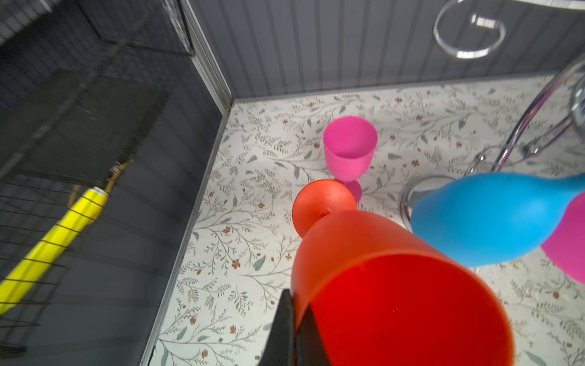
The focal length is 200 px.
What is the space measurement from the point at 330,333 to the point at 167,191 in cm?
47.4

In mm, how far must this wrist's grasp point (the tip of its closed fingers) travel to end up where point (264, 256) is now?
335

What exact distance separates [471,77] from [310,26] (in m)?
0.472

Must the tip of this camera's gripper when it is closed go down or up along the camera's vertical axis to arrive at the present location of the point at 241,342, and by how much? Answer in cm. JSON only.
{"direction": "down", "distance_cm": 20.5}

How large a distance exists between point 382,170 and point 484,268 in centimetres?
23.2

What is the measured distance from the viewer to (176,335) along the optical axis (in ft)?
1.220

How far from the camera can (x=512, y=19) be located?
45.9 centimetres

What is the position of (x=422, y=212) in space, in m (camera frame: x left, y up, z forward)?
(-0.141, -0.030, 0.221)

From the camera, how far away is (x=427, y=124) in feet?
1.642

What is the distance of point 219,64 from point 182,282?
556mm

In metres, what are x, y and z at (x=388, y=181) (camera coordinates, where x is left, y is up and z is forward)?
(-0.210, 0.003, 0.446)

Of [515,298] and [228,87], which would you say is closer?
[515,298]

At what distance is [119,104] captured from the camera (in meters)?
0.241

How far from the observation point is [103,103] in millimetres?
238

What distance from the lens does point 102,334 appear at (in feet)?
1.118

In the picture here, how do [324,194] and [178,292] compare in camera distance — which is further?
[178,292]

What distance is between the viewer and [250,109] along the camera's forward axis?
0.637 m

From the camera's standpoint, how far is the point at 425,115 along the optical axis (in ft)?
1.689

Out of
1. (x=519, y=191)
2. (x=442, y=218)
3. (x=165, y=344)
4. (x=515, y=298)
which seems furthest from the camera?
(x=165, y=344)

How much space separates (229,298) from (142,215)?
23.3 cm

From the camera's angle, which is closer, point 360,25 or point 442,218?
point 442,218

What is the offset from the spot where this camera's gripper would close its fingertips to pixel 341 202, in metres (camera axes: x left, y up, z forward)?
(-0.054, 0.031, 0.130)

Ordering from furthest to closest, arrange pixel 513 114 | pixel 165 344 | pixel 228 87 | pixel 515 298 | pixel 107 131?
pixel 228 87 > pixel 513 114 > pixel 165 344 > pixel 515 298 > pixel 107 131

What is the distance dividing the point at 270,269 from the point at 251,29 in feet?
1.783

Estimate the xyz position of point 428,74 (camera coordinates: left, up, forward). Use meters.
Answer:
(-0.386, 0.286, 0.580)

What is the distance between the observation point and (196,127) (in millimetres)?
572

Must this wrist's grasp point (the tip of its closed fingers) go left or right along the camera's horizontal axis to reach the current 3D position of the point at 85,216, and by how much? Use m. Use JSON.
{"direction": "left", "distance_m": 0.187}
